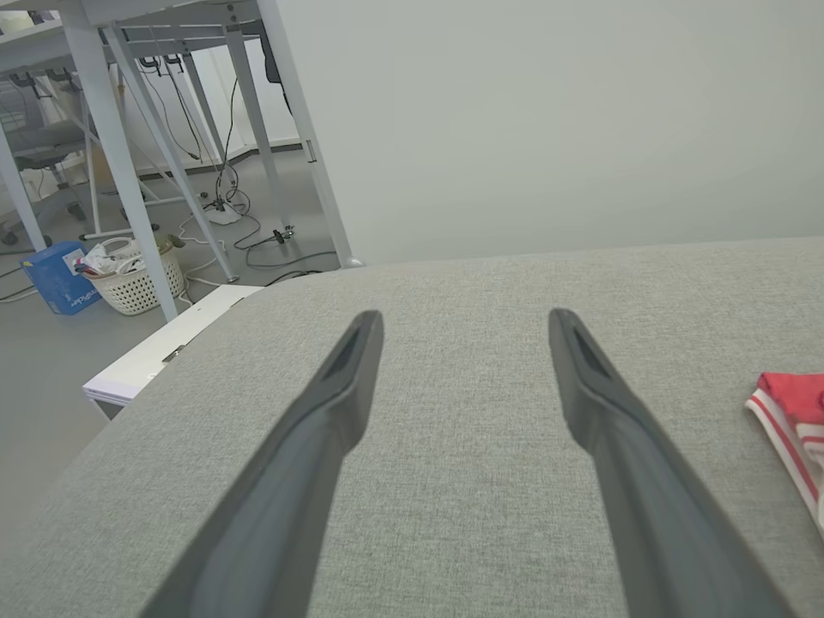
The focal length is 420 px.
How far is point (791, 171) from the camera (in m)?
0.535
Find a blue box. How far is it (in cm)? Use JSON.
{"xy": [69, 293], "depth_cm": 136.0}
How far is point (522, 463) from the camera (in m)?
0.225
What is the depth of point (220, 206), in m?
1.967
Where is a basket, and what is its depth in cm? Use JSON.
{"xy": [126, 290], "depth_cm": 125.1}
